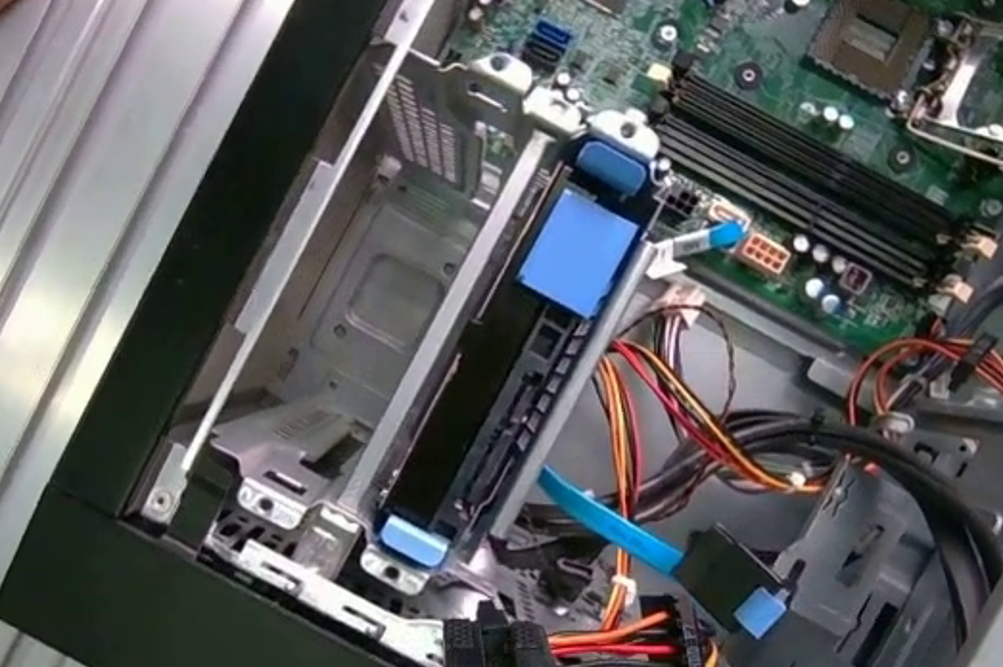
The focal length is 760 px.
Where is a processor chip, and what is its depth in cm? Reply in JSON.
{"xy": [873, 35], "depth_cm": 32.2}
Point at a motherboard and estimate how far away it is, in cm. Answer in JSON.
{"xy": [775, 23], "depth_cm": 32.4}
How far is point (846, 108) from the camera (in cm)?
32.4
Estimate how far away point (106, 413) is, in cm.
17.5
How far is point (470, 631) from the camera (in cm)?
14.0
